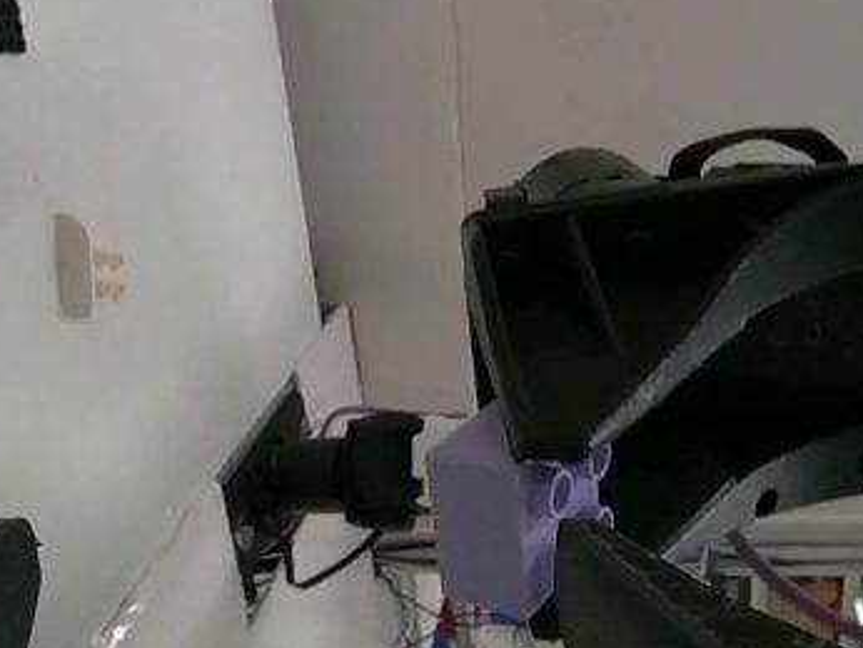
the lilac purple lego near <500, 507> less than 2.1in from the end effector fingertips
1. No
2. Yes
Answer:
2
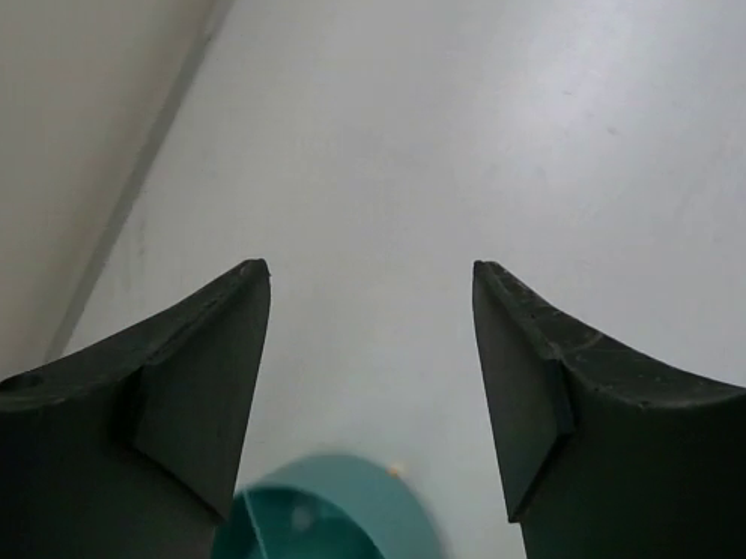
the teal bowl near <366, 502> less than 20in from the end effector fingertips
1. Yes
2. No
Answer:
1
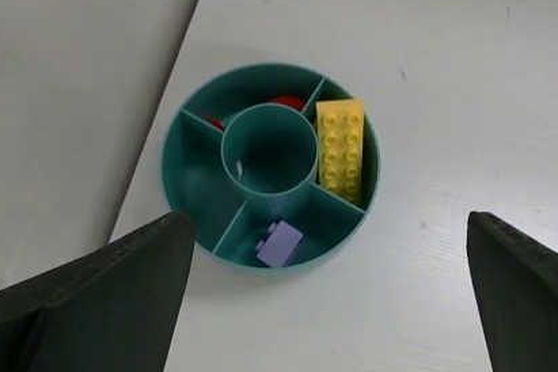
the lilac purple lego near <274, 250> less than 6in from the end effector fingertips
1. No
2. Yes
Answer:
1
